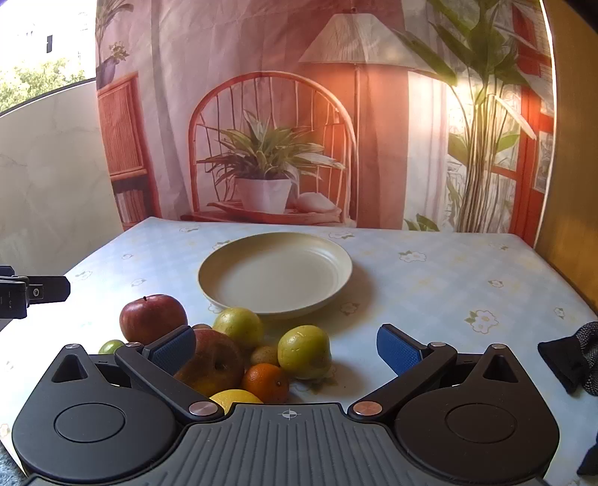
Operator: Measured from the camera, is the surface at (430,79) farther than the shiny-skinned red apple at (152,313)?
Robot: yes
Operator: Who's farther from the camera here, the smooth matt plate at (275,275) or the surface at (375,67)? Tell me briefly.
Robot: Looks like the surface at (375,67).
Operator: For my depth test, please say which of the surface at (85,178) and the surface at (102,312) is the farther object. Tell me briefly.
Robot: That would be the surface at (85,178).
